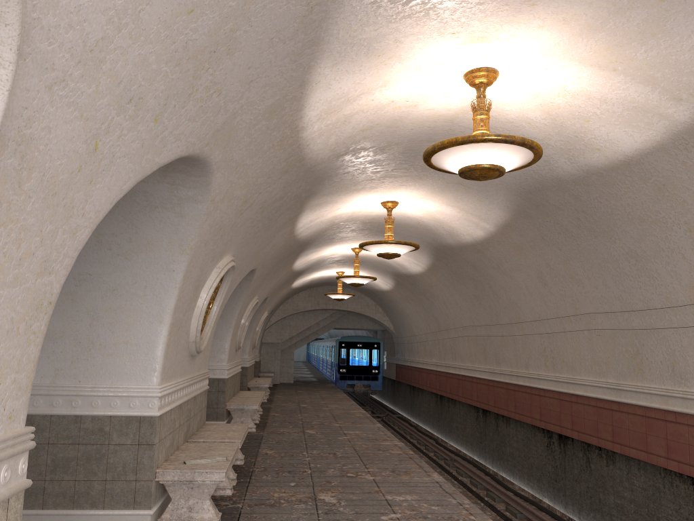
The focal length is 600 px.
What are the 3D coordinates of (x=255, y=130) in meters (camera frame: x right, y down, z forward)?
(-0.68, -0.97, 4.49)

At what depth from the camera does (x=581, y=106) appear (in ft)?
18.1

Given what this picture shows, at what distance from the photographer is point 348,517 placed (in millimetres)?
5748

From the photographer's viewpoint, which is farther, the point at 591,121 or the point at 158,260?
the point at 591,121

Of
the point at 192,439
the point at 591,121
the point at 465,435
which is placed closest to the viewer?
the point at 591,121

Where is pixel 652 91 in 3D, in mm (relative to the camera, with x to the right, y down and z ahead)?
(2496, -1379, 4903)

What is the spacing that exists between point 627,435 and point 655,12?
18.7 ft

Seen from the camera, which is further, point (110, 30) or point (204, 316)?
point (204, 316)

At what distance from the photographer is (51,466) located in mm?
5115

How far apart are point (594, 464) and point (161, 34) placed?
28.6 feet

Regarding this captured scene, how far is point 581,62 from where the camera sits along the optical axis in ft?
16.0

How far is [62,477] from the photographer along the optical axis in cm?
511

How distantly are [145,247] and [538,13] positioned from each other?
3.59 meters

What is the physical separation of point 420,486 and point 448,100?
4.42 meters

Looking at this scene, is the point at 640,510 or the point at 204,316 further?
the point at 640,510

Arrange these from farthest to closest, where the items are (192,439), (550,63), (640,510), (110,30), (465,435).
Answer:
(465,435) > (640,510) > (192,439) > (550,63) > (110,30)

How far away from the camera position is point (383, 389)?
2855cm

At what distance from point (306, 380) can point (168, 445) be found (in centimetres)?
2222

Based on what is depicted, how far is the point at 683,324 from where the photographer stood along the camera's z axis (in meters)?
6.67

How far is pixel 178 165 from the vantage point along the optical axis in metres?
4.26

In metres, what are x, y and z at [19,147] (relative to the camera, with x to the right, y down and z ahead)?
(-1.09, -0.38, 2.01)

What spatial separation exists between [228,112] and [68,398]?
3050mm

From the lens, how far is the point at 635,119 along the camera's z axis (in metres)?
5.35
